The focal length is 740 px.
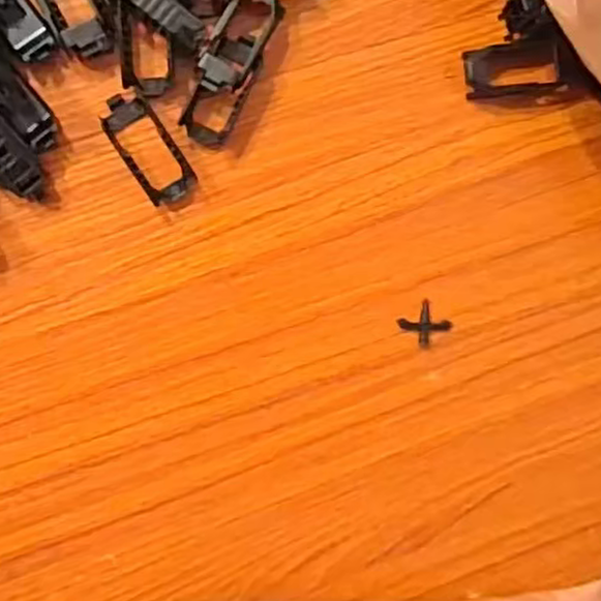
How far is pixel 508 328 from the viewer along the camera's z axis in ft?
1.14

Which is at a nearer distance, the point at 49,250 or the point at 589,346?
the point at 49,250

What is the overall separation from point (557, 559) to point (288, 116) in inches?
9.29

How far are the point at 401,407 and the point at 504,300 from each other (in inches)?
2.64

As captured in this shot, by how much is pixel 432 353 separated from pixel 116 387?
5.52 inches

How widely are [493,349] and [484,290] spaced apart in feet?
0.09

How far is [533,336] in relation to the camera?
0.35 metres

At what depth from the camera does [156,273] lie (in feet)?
1.05

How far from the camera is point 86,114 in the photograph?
1.010 feet

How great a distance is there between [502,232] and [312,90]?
0.354ft

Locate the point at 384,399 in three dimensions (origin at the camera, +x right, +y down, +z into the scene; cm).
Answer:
(3.7, 4.3, 34.1)

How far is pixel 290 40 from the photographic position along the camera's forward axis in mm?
317

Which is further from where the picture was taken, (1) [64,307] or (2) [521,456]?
(2) [521,456]

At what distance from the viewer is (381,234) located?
0.33 metres

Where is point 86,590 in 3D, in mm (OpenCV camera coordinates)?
(-93, 124, 332)

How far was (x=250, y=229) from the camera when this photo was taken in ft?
1.06

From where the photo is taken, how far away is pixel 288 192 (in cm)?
32.5

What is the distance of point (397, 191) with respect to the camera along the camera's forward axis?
1.089ft

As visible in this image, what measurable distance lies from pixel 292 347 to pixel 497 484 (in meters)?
0.11

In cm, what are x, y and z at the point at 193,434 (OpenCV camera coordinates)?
(-4.7, 5.8, 33.2)
